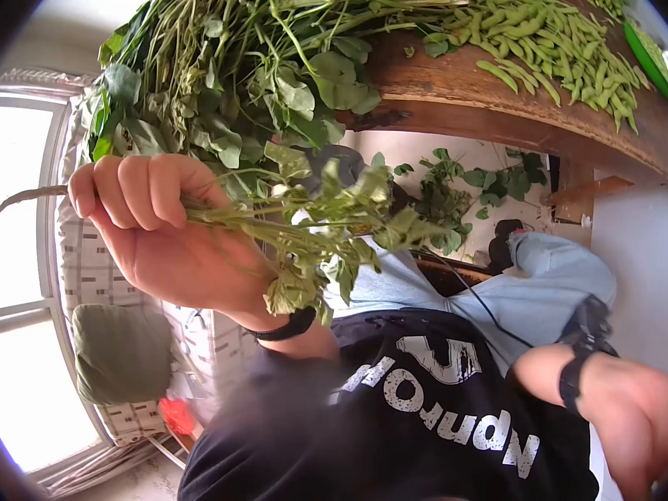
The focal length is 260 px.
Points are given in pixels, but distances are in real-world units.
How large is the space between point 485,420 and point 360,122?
0.43 metres

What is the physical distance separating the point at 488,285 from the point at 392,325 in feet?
0.86

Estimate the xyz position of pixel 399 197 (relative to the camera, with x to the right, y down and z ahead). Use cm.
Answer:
(26.6, -21.7, 101.0)

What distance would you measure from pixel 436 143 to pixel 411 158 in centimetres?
12.4

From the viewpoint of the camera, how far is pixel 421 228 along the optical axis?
0.23 meters

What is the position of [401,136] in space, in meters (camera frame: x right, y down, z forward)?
(0.285, -0.486, 0.985)

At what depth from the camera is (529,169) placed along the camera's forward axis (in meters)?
0.81

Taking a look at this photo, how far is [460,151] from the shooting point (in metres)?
0.91

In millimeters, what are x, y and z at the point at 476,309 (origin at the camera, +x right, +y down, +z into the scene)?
(275, 116, 433)

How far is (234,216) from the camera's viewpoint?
0.12 m

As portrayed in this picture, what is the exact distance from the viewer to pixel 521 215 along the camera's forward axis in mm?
851

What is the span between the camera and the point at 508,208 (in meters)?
0.88

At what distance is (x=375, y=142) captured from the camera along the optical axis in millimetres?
1034

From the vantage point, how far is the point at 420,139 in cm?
95.9

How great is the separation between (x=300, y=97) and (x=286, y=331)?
0.715 ft

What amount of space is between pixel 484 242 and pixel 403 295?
2.301 ft

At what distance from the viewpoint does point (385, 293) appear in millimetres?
437
